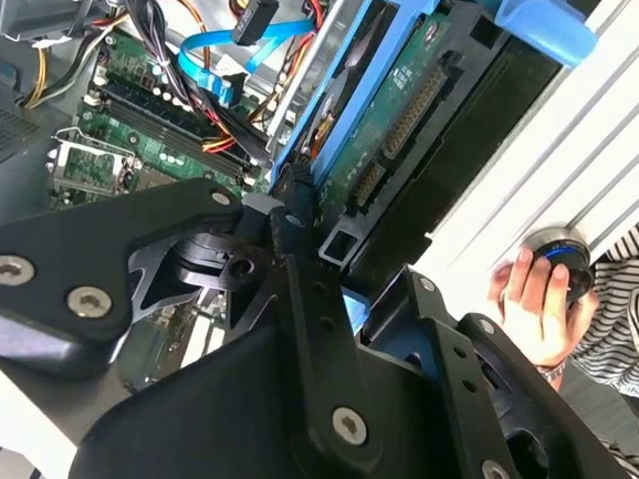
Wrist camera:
Of the surface at (514,224) and the surface at (606,416), the more remote from the camera is the surface at (606,416).
The depth of the surface at (492,176) is 17 inches.
Of the surface at (343,367) and the surface at (213,229), the camera is closer to the surface at (343,367).
